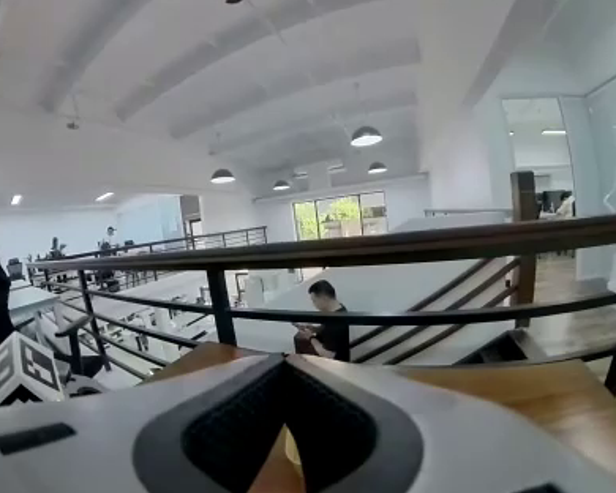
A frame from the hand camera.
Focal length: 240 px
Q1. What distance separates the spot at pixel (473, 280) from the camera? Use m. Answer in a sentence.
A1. Looking through the camera, the spot at pixel (473, 280) is about 1.943 meters away.

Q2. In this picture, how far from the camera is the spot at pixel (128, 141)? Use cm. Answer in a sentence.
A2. From the viewpoint of this photo, the spot at pixel (128, 141) is 449.0 centimeters away.

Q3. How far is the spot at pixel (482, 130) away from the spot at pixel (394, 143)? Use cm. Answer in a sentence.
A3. Taking depth into account, the spot at pixel (482, 130) and the spot at pixel (394, 143) are 319.3 centimeters apart.

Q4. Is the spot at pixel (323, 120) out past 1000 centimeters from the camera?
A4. No

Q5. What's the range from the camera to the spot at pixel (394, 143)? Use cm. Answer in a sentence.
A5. From the viewpoint of this photo, the spot at pixel (394, 143) is 556.8 centimeters away.

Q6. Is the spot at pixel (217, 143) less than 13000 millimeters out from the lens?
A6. Yes

